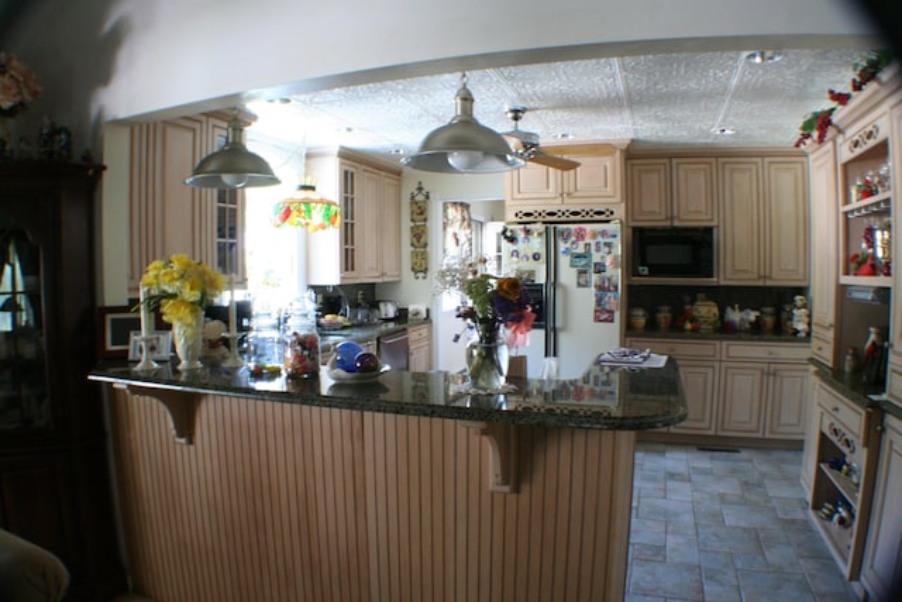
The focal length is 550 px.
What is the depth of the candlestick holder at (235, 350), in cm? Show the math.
Edge pixels: (234, 333), (234, 368)
Real span ≈ 13.4 cm
Span in the image = 368 - 333 = 35 px
Distance from the camera = focal length · real span / span in the image = 550 · 13.4 / 35 = 210.6 cm
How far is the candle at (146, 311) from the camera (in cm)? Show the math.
Edge pixels: (144, 287), (147, 337)
Real span ≈ 19.3 cm
Span in the image = √((147 - 144)² + (337 - 287)²) = 50 px
Distance from the camera = focal length · real span / span in the image = 550 · 19.3 / 50 = 212.3 cm
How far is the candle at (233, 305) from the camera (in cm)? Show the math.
Edge pixels: (231, 273), (233, 337)
Real span ≈ 24.7 cm
Span in the image = √((233 - 231)² + (337 - 273)²) = 64 px
Distance from the camera = focal length · real span / span in the image = 550 · 24.7 / 64 = 212.3 cm
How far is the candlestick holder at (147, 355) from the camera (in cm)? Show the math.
Edge pixels: (148, 335), (143, 371)
Real span ≈ 13.9 cm
Span in the image = √((148 - 143)² + (371 - 335)²) = 36 px
Distance from the camera = focal length · real span / span in the image = 550 · 13.9 / 36 = 212.4 cm
